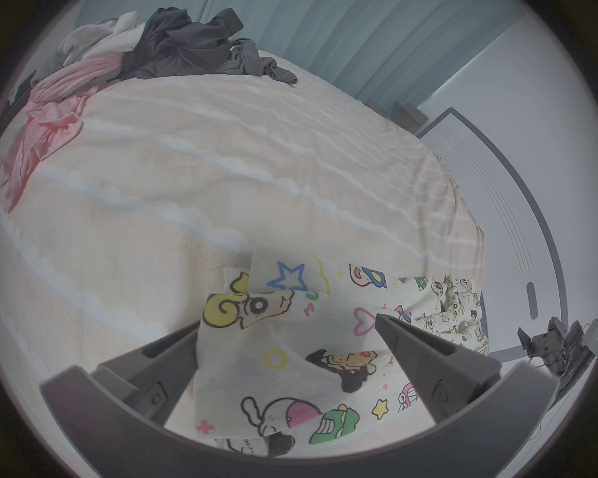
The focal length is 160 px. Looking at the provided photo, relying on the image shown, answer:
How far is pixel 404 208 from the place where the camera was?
29.0cm

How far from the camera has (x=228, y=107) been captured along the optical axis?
0.178 meters

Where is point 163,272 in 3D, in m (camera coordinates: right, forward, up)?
(-0.085, 0.082, -0.021)

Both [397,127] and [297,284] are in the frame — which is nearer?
[297,284]

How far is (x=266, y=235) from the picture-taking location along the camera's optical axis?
127 millimetres

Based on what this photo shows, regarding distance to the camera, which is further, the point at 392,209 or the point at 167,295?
the point at 392,209

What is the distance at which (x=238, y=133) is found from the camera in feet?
0.535

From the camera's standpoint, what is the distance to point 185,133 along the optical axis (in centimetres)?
12.9

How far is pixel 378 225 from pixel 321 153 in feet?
0.442

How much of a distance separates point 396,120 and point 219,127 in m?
1.545

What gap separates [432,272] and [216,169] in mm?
370

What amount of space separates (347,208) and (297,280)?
128 mm

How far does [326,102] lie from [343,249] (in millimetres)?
489

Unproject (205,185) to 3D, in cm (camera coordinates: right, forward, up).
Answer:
(-7.8, 11.9, 4.5)

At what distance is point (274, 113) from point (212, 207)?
0.209 m

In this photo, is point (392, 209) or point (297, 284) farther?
point (392, 209)

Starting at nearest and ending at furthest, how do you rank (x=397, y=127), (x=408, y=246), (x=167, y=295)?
(x=167, y=295), (x=408, y=246), (x=397, y=127)

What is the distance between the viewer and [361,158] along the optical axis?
0.292 m

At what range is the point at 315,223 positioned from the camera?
157 millimetres

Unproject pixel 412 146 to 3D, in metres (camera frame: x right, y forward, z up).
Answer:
(0.498, 0.548, 0.401)

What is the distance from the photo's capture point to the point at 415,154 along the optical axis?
52.3 centimetres

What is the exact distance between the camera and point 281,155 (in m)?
0.178

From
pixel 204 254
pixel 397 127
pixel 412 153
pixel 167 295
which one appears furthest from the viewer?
pixel 397 127
